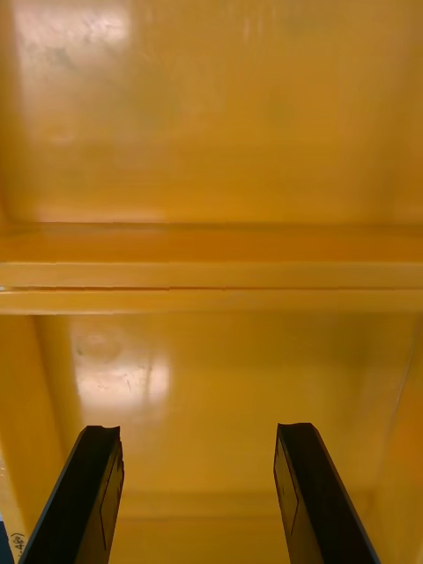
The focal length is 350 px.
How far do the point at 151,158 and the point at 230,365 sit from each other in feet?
0.56

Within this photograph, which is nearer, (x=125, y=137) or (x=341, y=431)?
(x=125, y=137)

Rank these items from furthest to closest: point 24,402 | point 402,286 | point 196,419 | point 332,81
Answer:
point 196,419, point 24,402, point 332,81, point 402,286

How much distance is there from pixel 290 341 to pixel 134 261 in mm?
151

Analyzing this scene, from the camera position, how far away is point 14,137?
219mm

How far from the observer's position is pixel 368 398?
29.7 centimetres

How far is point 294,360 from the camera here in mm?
281

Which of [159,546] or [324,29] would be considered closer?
[324,29]

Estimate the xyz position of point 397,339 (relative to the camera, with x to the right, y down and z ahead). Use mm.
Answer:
(156, 53, 275)

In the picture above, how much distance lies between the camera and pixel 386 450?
31.7 centimetres

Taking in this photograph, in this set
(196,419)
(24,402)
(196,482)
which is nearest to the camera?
(24,402)

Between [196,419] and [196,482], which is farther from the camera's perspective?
[196,482]

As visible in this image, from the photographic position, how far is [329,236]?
229 millimetres

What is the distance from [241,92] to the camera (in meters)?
0.21

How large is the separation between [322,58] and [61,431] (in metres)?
0.35

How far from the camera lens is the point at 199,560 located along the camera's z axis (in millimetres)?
330

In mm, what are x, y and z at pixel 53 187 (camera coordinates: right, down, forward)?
(-100, -58, 231)

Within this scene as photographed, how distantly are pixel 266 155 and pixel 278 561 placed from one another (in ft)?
1.23

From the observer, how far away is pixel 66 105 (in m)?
0.21

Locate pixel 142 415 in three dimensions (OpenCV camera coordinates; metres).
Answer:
(-0.053, 0.124, 0.301)

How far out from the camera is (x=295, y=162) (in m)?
0.23

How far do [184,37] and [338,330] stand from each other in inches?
9.01
